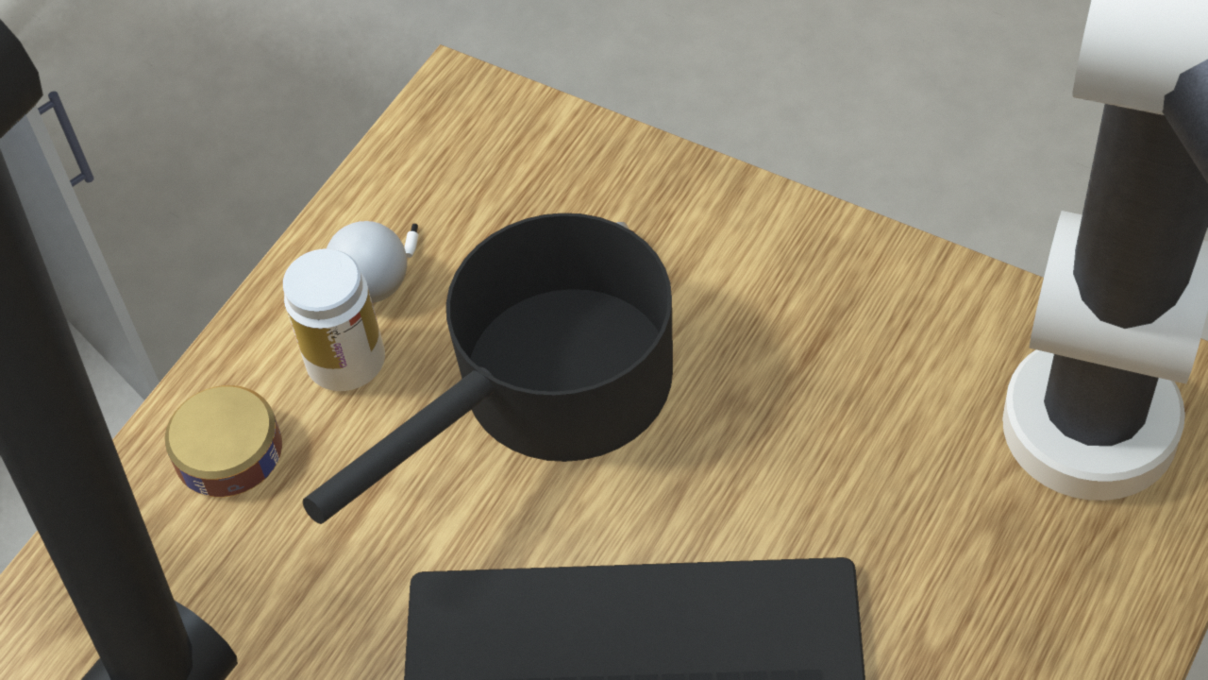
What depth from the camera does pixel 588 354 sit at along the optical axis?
1.53 meters

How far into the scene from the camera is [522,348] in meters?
1.54

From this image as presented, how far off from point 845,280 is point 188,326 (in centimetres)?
130.7

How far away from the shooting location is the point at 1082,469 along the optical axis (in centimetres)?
140.4

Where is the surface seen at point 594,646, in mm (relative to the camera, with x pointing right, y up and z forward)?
(-7, -217, 1372)

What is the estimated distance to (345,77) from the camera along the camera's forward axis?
9.436 feet

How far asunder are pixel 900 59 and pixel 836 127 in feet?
0.53

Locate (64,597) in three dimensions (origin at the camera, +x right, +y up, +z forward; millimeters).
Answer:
(-401, -191, 1436)

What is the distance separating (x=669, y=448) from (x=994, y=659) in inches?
11.45

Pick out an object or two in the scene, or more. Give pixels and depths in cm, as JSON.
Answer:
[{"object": "jar", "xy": [333, 319], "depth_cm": 145.2}, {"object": "ball", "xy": [374, 256], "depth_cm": 152.9}]

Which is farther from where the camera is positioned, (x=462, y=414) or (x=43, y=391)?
(x=462, y=414)

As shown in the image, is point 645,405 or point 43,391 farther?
point 645,405

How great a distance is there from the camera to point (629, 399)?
4.711ft

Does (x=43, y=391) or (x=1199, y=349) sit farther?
(x=1199, y=349)

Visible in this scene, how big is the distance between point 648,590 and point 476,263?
289 mm

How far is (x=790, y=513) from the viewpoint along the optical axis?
1.44 m

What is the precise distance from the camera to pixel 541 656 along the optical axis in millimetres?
1370

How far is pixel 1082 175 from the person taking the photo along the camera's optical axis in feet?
8.79
